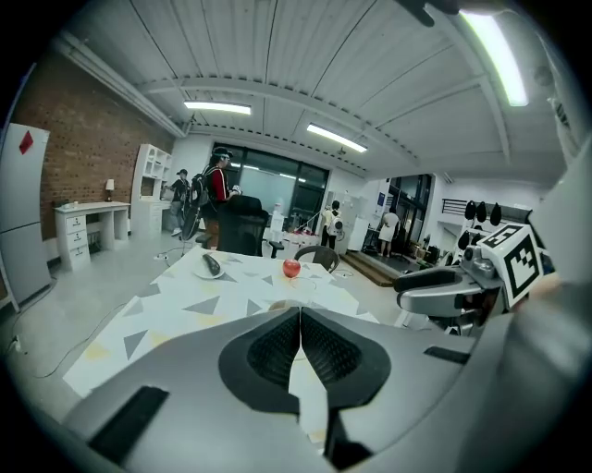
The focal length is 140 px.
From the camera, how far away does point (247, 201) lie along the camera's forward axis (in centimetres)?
130.6

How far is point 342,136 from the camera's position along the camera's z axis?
2.06 metres

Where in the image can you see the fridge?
(18,231)

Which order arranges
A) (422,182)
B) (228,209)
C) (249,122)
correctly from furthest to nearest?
(422,182) → (249,122) → (228,209)

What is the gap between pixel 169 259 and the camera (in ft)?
5.58

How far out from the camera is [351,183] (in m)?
4.03

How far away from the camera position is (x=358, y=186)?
13.410 ft

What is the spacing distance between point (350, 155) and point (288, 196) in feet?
6.84

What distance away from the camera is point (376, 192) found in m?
4.29

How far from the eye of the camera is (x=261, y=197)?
3.87 meters

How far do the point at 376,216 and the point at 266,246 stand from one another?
12.379 feet

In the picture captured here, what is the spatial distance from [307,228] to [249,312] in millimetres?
4043

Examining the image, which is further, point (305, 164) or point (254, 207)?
point (305, 164)

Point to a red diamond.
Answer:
(26, 140)

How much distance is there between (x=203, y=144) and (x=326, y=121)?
3.19 m

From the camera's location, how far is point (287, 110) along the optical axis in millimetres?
2054

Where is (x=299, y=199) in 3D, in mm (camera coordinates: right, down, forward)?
(26, -1200, 4129)

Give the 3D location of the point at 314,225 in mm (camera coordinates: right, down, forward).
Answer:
(522, -405, 4370)

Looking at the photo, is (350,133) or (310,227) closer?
(350,133)
